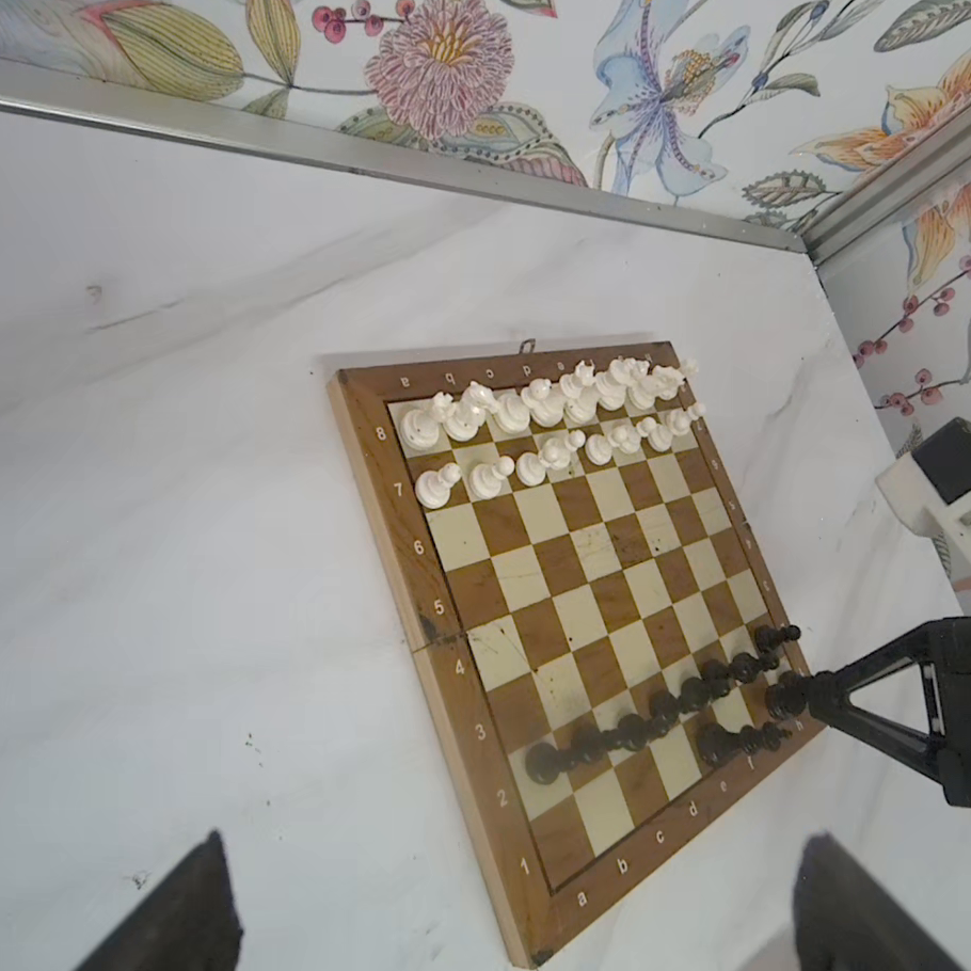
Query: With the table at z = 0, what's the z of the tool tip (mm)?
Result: 192
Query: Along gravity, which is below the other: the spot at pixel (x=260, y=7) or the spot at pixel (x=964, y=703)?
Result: spot at pixel (x=260, y=7)
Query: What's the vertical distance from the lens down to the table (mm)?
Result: 281
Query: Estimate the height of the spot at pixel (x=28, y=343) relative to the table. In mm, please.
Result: 0
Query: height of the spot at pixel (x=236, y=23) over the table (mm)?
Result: 22
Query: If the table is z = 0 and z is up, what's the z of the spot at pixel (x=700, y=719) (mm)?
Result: 16
